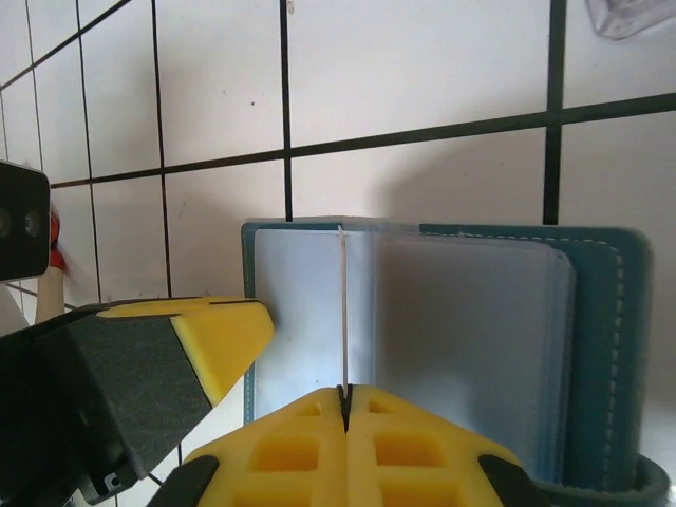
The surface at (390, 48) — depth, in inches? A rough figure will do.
5 in

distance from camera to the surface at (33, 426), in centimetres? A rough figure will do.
13 cm

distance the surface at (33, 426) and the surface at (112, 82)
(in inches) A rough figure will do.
8 in

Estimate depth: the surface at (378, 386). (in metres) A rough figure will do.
0.15 m

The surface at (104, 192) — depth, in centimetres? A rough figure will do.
28 cm

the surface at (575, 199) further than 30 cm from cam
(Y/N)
N

